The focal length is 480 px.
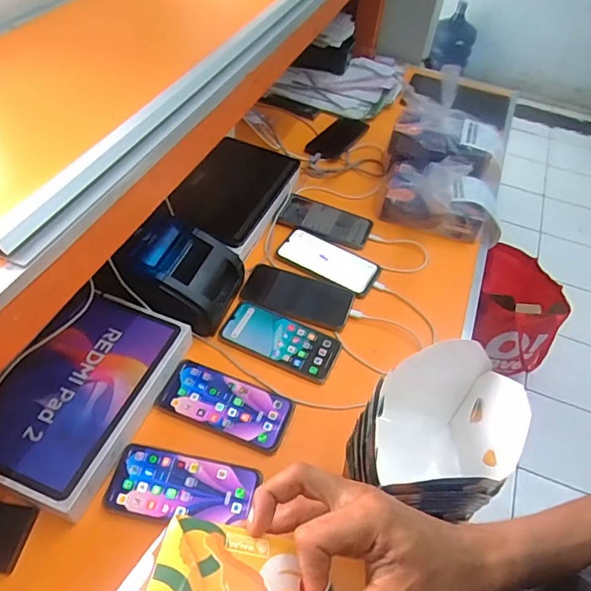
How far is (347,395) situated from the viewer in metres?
0.67

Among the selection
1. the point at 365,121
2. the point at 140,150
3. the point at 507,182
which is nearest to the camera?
the point at 140,150

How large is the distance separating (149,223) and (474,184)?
23.36 inches

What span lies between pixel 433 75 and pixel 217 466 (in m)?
1.21

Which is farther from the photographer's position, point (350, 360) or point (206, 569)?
point (350, 360)

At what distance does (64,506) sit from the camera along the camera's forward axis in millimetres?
511

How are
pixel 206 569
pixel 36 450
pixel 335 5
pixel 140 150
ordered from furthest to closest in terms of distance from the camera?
1. pixel 335 5
2. pixel 36 450
3. pixel 140 150
4. pixel 206 569

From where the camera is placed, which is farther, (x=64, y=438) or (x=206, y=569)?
(x=64, y=438)

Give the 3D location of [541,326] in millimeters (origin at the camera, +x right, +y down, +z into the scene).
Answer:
(778, 99, 1533)

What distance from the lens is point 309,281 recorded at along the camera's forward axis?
2.630ft

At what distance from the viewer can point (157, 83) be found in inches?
50.03

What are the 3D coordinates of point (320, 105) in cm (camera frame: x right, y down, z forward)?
(5.9, -45.7, 116.5)

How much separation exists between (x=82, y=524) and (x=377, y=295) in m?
0.51

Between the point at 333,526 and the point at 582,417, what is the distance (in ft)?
6.17

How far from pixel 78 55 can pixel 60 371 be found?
2.827ft

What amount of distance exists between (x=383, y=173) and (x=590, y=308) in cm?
152.4

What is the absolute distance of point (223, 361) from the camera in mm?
695

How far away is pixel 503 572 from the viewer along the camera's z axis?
0.28m

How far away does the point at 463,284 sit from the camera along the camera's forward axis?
985 millimetres

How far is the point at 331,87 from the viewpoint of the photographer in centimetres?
119.0

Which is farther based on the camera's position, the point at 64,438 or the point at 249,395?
the point at 249,395

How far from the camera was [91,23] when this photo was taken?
107.1 cm

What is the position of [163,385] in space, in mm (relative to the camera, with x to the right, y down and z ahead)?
(-172, 118, 635)
